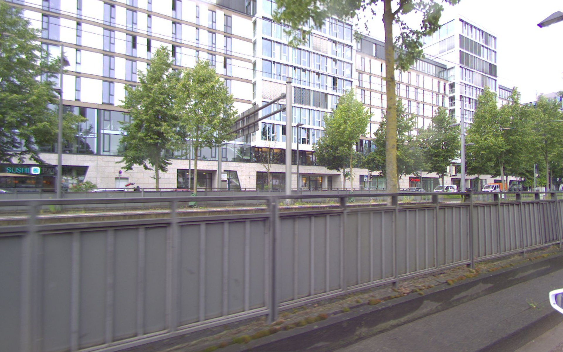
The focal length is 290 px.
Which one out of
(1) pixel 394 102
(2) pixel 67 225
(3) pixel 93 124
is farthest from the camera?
(3) pixel 93 124

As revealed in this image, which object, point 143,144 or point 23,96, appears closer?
point 23,96

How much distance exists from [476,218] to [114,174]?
3690cm

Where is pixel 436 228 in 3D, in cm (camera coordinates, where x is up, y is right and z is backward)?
(-55, 176, -332)

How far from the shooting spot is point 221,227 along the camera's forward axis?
28.4 ft

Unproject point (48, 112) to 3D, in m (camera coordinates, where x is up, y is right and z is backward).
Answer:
(4.18, -15.51, -19.04)

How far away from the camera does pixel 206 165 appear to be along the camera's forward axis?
3874 centimetres

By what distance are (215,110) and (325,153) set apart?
20219mm

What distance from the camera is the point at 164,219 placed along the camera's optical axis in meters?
10.4

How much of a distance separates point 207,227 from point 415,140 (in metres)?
33.3

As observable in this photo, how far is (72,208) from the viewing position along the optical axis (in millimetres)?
11314

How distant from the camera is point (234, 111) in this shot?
45.5ft

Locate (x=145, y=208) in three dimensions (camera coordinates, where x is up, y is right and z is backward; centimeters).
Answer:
(-116, -548, -1141)

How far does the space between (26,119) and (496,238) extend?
25.5 m

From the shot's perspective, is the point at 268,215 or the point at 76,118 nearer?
the point at 268,215

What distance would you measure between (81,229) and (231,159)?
1290 inches

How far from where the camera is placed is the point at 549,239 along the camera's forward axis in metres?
4.91

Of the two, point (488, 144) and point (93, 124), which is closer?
point (488, 144)

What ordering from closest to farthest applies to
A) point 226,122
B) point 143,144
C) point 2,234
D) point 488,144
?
1. point 2,234
2. point 226,122
3. point 143,144
4. point 488,144

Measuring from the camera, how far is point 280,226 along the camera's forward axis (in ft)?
29.9

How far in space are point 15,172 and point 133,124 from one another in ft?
51.6

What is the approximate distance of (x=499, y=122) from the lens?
1070 inches

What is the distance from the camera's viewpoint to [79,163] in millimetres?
31821
